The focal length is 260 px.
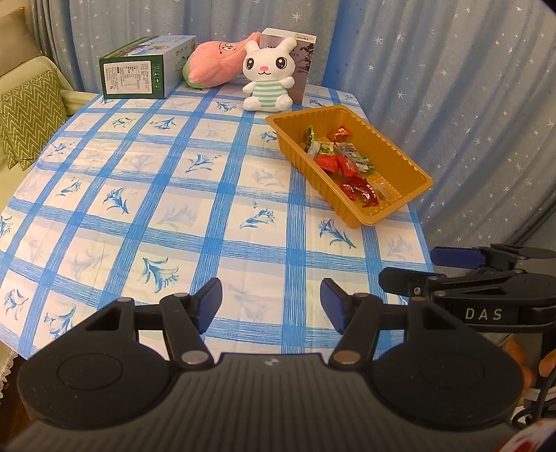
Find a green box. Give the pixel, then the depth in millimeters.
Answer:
[146,70], 517 millimeters

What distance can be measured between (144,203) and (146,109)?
0.32 meters

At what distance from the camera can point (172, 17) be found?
68.7 cm

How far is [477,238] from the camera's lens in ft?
3.17

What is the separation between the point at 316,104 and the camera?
0.67 m

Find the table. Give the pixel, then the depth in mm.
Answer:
(174, 209), 379 mm

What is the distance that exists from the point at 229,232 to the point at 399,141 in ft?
2.47

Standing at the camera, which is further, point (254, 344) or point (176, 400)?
point (254, 344)

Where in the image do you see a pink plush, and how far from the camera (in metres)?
(215, 64), 0.573 metres

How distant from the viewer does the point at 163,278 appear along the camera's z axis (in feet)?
1.01

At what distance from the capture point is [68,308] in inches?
9.85

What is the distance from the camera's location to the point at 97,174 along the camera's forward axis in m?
0.40

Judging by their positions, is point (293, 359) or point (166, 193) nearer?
point (293, 359)

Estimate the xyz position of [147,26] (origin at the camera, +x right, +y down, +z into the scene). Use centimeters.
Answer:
(-49.2, -77.1, 72.7)

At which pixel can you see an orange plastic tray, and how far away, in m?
(410,163), 0.440 m

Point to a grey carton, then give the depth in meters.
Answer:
[299, 52], 0.536 meters

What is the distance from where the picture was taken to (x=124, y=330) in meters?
0.07

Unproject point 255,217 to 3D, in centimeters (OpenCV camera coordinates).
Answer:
(-2.4, -0.5, 39.4)

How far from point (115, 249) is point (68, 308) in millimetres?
114

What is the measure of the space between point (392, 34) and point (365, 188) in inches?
22.25

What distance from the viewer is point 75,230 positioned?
1.058 feet

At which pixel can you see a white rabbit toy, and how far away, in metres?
(266, 82), 0.535 metres

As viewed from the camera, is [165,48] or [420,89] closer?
[165,48]
